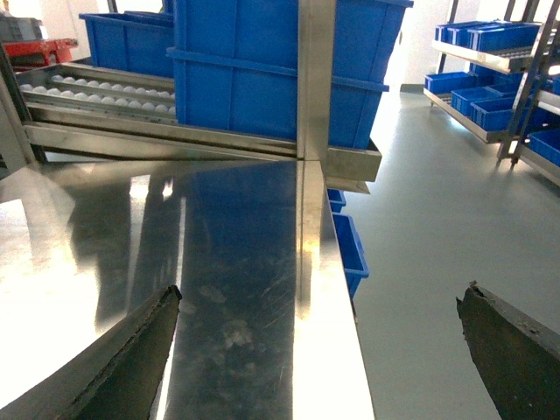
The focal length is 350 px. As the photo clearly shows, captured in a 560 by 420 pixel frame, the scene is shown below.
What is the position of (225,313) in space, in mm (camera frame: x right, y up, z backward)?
(-64, -102, -378)

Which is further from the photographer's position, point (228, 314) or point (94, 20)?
point (94, 20)

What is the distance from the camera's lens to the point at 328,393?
0.982ft

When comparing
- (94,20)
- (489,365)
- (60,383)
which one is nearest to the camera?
(60,383)

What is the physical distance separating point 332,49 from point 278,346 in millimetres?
533

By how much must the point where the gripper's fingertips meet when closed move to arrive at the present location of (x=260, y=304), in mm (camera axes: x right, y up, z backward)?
(-37, -72, -290)

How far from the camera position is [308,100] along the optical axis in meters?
0.687

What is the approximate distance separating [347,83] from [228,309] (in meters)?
0.564

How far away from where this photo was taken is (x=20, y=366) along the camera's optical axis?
1.037 ft

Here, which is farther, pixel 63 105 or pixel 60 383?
pixel 63 105

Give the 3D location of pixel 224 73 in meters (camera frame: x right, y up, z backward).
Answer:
(-0.131, 0.313, -0.755)

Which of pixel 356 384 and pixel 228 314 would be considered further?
pixel 228 314

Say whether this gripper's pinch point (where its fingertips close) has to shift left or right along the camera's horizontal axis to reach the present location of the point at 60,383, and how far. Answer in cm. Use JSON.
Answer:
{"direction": "left", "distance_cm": 5.2}

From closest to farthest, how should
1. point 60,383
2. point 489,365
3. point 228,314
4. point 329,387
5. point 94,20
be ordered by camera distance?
1. point 60,383
2. point 489,365
3. point 329,387
4. point 228,314
5. point 94,20

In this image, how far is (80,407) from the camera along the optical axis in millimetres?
64

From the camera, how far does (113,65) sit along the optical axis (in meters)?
1.182

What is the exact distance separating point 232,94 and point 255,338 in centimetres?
59.0

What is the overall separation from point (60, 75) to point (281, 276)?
1.108 m

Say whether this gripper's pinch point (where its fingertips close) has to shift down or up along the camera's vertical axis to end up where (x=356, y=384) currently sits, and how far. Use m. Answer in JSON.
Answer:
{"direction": "down", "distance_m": 0.122}

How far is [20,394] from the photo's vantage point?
0.292 m

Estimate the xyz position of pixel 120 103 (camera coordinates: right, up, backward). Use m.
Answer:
(-0.448, 0.315, -0.953)

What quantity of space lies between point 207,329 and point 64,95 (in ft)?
2.927

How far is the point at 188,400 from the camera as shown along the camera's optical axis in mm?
293

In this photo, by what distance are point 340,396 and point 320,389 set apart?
1.8 cm

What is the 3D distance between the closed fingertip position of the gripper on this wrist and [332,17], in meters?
0.638

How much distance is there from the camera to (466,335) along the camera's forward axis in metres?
0.095

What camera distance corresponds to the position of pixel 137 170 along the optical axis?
716mm
